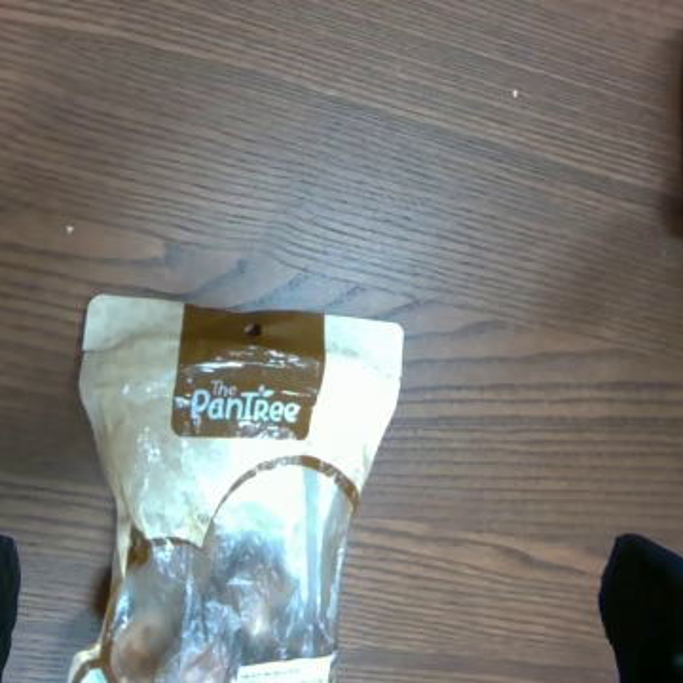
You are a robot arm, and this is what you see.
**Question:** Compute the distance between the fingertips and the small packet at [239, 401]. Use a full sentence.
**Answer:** The small packet at [239, 401] sits 19.5 cm from the gripper's fingertips.

